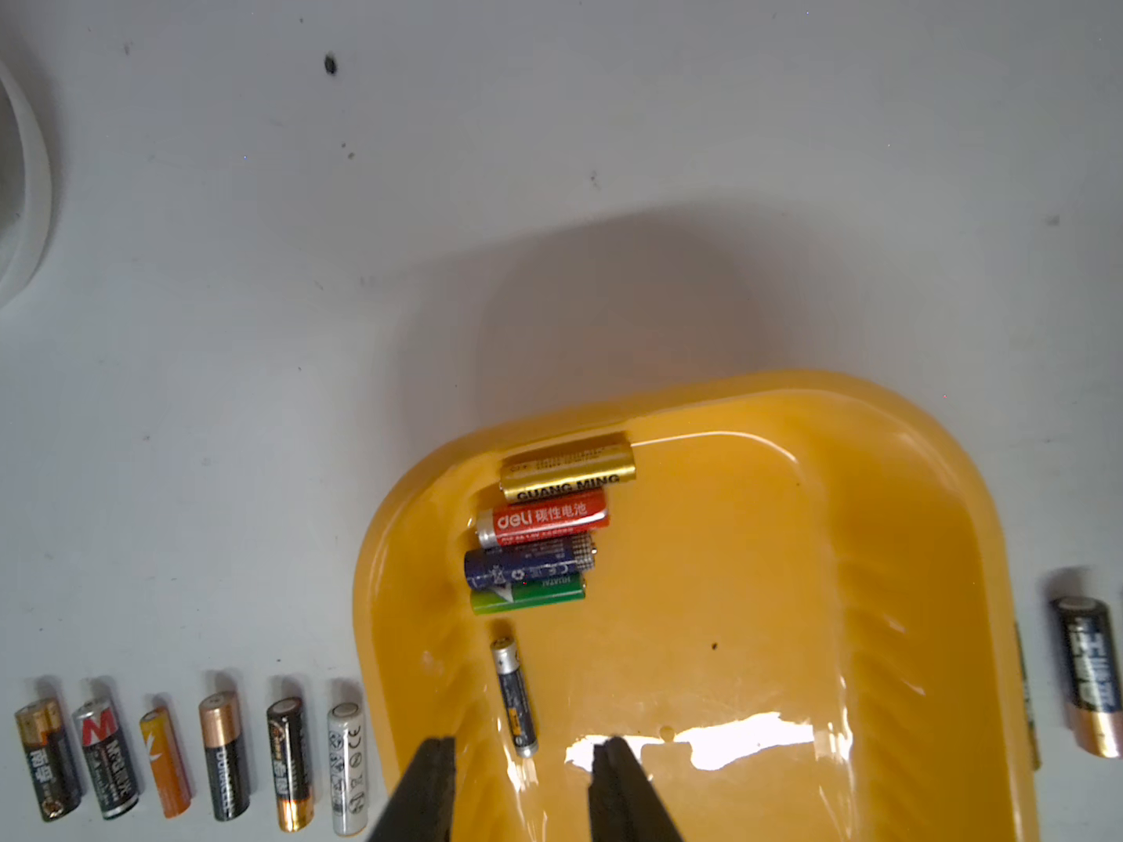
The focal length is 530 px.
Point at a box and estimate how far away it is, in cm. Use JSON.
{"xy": [753, 627], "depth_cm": 19.5}
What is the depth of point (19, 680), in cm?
24.6
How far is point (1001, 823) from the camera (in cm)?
13.4
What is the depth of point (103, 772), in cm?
23.1
